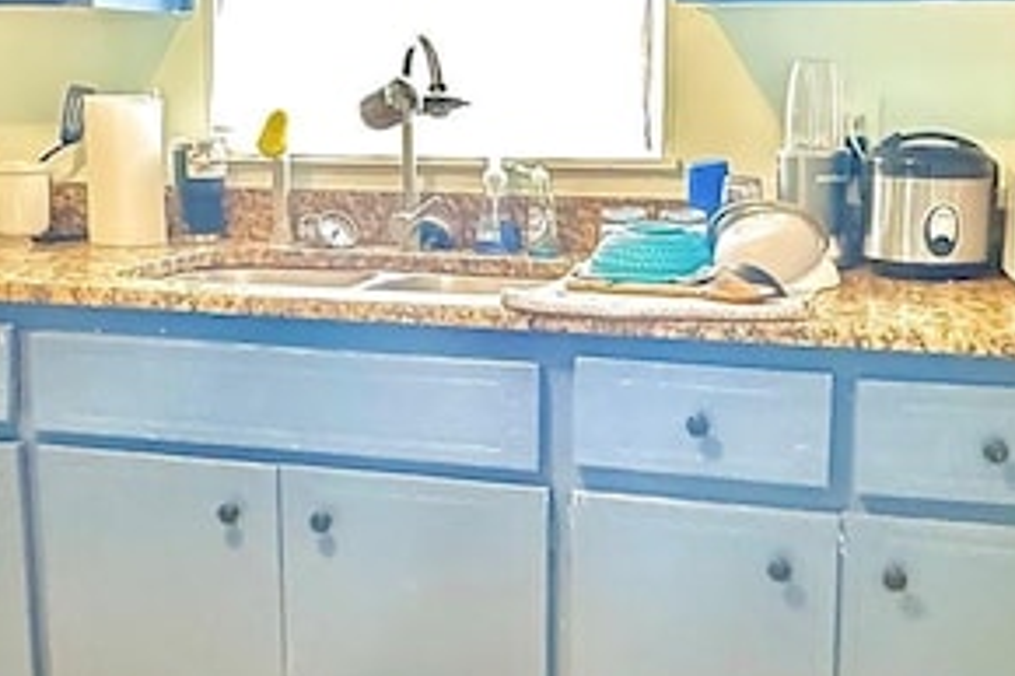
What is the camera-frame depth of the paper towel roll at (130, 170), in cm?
276.8
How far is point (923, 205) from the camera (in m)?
2.24
